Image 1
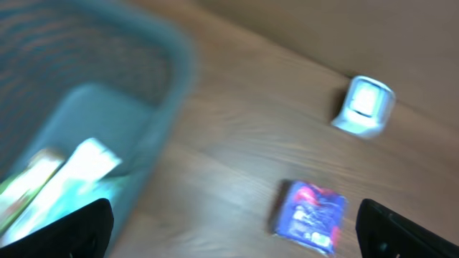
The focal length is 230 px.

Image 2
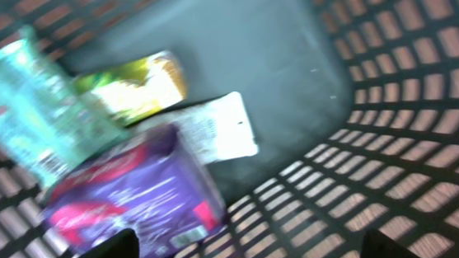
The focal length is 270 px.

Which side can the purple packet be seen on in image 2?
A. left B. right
A
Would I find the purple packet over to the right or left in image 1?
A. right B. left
A
